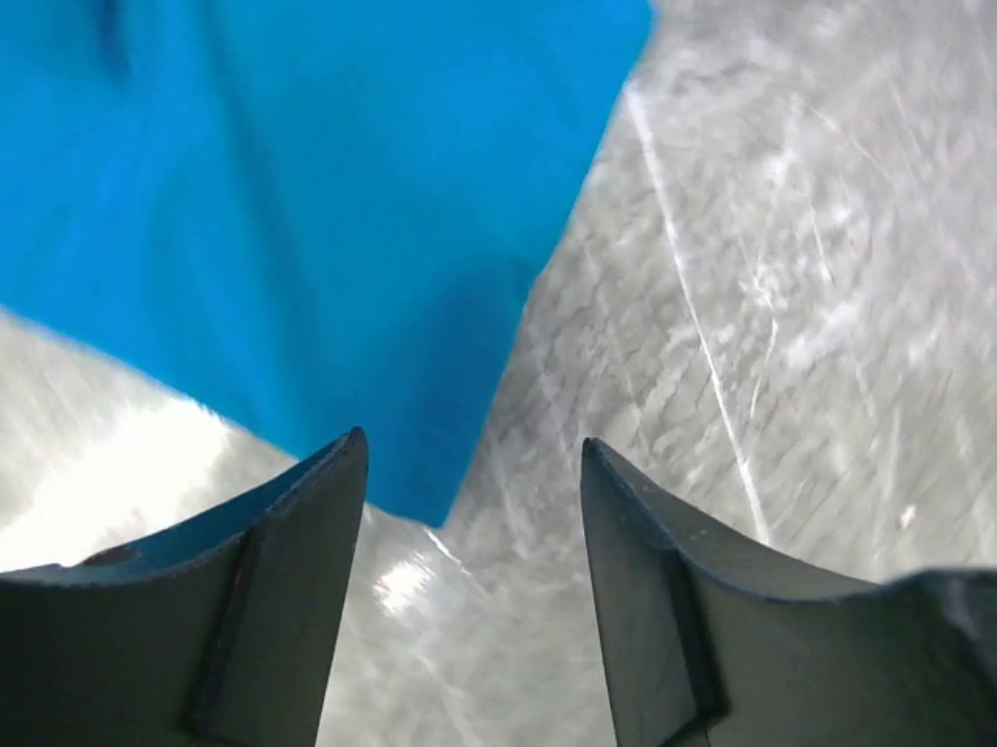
Query: Does the end effector need a leftward or rightward shift to align with the cloth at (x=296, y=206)?
Result: left
Query: how much further forward from the fingertips to the cloth
(Unit: meters)
Result: 0.101
